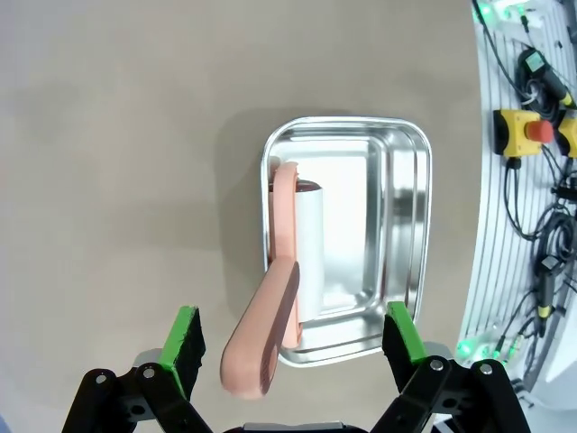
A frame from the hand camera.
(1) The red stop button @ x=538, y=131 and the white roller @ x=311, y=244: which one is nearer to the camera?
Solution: the white roller
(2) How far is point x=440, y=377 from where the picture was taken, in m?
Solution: 0.091 m
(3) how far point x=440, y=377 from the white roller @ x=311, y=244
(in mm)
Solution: 145 mm
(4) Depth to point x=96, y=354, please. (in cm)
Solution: 25.4 cm
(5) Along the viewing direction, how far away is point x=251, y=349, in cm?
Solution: 11.6 cm
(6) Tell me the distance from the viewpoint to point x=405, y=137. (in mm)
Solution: 232 mm
